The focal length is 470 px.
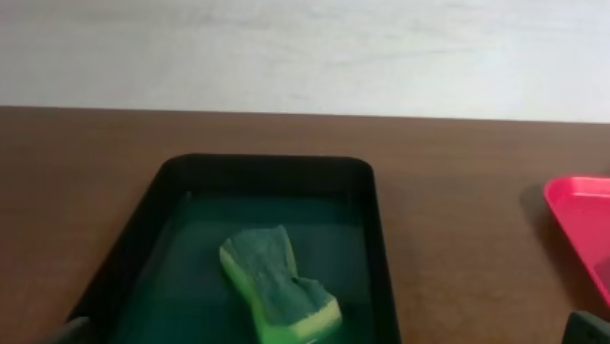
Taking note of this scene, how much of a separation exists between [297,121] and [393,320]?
14.31 inches

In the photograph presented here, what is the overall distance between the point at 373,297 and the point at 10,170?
0.394m

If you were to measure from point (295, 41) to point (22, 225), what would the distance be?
1.141ft

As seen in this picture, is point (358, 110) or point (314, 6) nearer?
point (314, 6)

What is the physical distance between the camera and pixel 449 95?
0.597 meters

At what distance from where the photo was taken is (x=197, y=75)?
1.981 ft

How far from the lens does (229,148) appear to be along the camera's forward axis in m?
0.533

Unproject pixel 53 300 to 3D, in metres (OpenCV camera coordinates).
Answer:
(-0.175, 0.090, 0.336)

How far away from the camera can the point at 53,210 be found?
430mm

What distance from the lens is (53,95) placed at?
0.629m

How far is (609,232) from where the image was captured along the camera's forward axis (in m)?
0.394

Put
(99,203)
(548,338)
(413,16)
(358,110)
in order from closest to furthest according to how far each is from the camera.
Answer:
(548,338) < (99,203) < (413,16) < (358,110)

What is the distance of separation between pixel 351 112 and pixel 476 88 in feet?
0.540

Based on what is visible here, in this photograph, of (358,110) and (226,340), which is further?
(358,110)

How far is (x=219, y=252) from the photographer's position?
374mm

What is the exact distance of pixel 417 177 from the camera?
48.0cm

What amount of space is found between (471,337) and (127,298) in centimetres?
23.5

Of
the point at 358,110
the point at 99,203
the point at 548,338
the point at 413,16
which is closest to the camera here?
the point at 548,338

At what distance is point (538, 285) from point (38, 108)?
62.4 centimetres

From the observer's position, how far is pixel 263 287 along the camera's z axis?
0.304 metres

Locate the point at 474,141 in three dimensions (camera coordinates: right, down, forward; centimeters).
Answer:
(20.6, -3.7, 55.4)

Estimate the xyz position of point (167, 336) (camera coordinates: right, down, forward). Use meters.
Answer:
(-0.088, 0.105, 0.305)

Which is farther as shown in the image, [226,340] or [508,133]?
[508,133]
